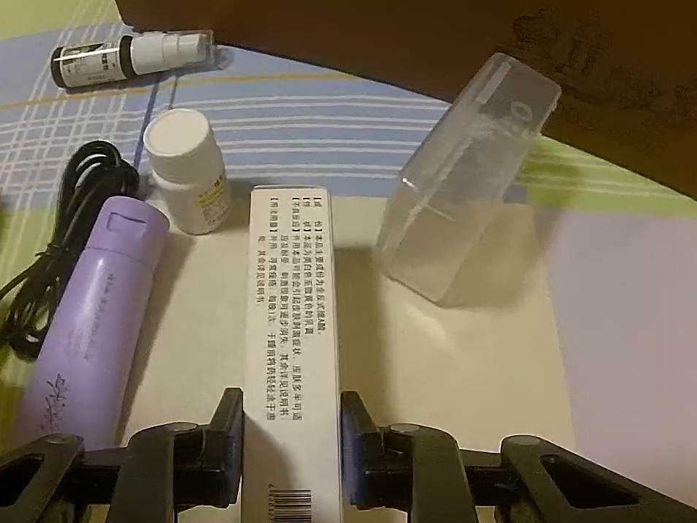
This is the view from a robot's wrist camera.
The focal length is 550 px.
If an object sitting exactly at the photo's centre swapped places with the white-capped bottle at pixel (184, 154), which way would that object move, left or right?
Left
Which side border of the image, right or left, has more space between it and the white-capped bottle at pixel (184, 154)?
Right
